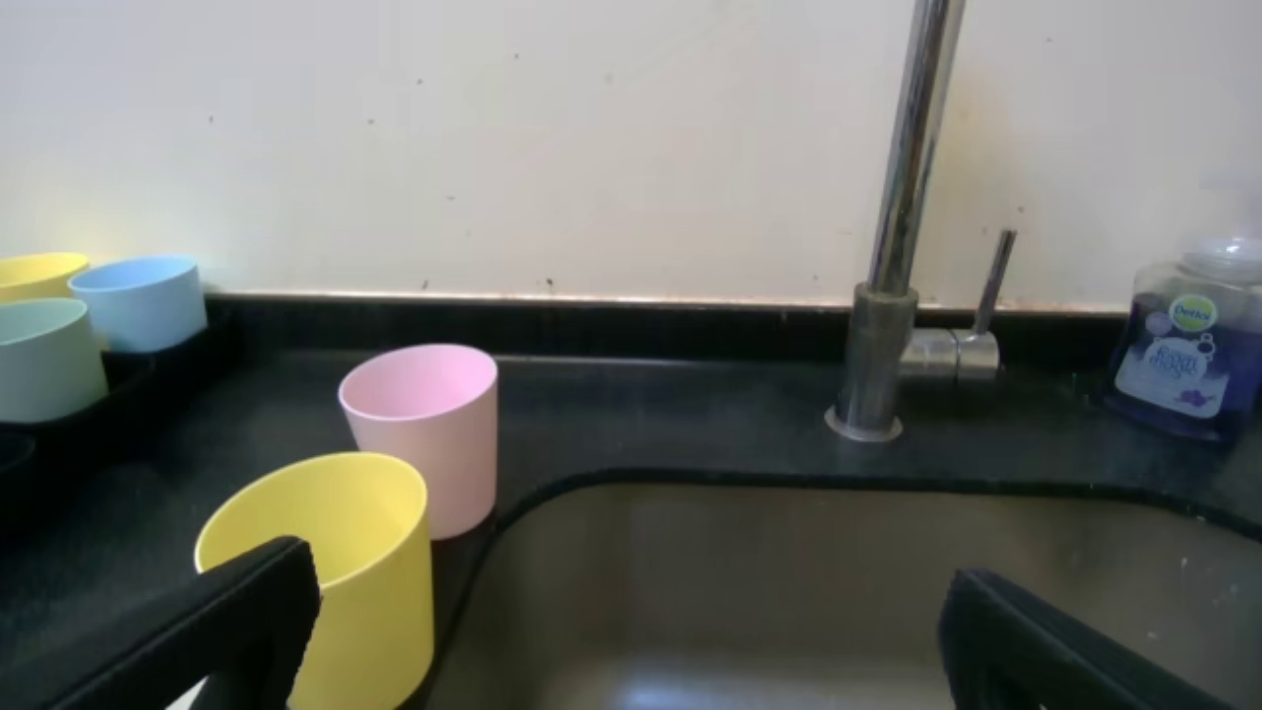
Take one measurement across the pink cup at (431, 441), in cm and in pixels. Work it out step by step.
Actual size ≈ 6.9 cm
Opposite edges: (357, 441), (495, 441)
Apparent size = 495 − 357 = 138 px
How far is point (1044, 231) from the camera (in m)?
0.504
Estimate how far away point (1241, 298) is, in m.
0.428
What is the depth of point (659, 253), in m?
0.523
